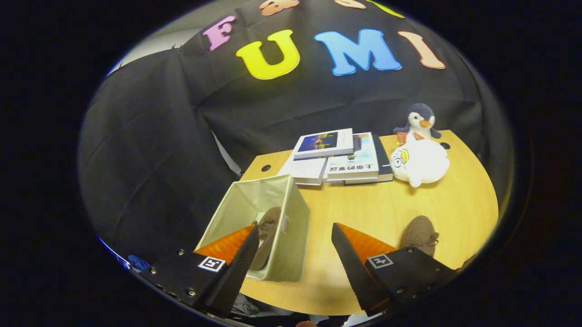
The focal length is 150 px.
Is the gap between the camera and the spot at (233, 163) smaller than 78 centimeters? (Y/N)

N.

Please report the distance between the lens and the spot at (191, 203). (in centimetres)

77.3 centimeters.

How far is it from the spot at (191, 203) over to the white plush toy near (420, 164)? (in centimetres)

114.5 centimeters.

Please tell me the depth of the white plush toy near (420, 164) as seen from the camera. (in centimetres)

30.0 centimeters.

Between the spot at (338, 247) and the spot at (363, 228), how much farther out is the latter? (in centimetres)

20.2 centimeters.

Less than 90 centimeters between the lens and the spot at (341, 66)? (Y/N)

Y.

